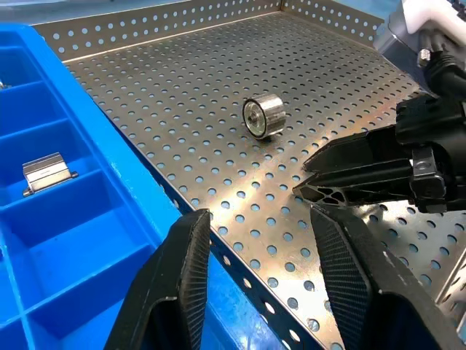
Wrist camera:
| the metal roller at (264, 117) breadth (cm) | 4.1 |
| camera range to the metal roller at (264, 117) (cm) | 26.6 |
